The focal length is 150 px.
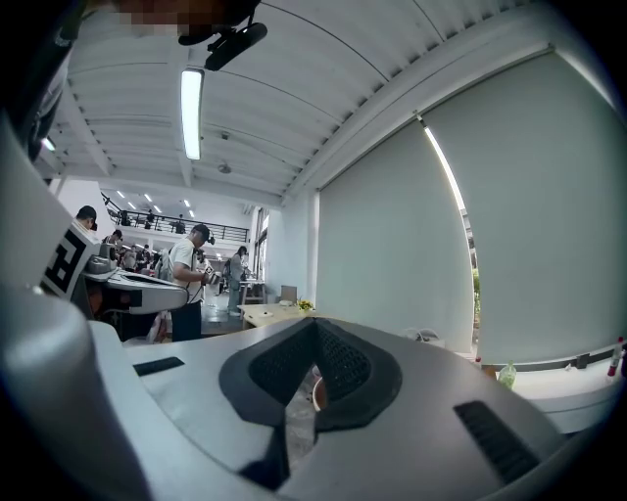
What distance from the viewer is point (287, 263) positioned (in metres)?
2.667

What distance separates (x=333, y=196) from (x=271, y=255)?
225.0cm

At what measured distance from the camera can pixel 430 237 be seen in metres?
0.960

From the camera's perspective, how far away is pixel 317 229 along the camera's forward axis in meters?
2.271

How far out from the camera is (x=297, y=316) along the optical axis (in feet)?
4.638

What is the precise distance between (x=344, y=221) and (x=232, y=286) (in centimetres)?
261.3

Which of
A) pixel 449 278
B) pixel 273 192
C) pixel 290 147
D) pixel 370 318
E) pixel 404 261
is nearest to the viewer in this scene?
pixel 449 278

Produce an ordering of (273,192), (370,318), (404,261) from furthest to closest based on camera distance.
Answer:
(273,192) > (370,318) > (404,261)

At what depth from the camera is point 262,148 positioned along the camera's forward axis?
1.850m

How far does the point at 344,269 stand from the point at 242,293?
2261 mm

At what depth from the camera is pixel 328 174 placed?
2045mm

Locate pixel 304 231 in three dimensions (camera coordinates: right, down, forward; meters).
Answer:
(-0.172, -0.239, 2.248)

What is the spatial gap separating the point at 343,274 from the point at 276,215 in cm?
262.7

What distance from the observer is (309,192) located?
234.9 centimetres

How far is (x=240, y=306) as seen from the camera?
170.7cm

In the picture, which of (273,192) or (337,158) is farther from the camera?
(273,192)

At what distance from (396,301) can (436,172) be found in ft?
3.671

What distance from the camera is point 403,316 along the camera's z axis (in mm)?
1061

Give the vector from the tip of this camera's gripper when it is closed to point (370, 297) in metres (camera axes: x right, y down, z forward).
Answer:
(0.544, 0.443, 1.246)

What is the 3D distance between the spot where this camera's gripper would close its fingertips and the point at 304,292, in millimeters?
2033

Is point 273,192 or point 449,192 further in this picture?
point 273,192

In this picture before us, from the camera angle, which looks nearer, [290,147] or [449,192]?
[449,192]

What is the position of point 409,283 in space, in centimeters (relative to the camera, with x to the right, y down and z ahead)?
(75.4, 29.3, 106.7)

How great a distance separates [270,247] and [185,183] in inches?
94.54

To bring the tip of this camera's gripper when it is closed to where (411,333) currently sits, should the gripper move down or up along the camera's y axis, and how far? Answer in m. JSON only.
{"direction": "down", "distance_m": 0.641}

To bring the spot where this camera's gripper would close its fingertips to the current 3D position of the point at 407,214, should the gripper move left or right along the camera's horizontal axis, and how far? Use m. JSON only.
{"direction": "right", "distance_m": 0.787}

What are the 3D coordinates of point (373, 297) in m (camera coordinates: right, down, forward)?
(0.557, 0.488, 1.327)
